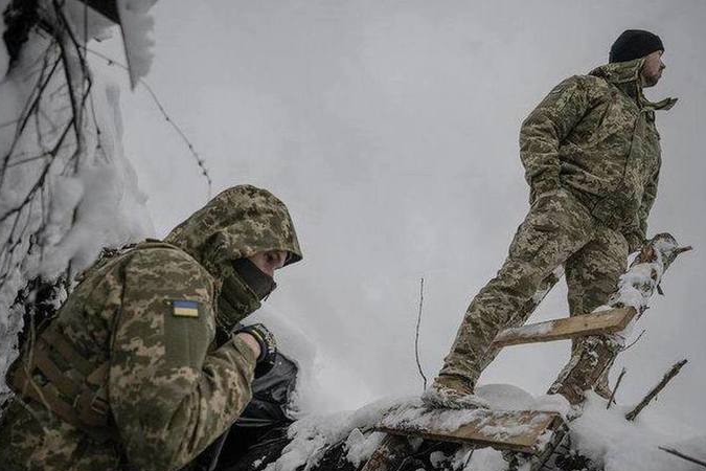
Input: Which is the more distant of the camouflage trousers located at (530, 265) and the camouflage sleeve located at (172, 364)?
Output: The camouflage trousers is more distant.
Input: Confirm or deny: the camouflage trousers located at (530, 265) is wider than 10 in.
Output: Yes
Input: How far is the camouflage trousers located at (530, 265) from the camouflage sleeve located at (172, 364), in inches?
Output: I'd say 50.4 in.
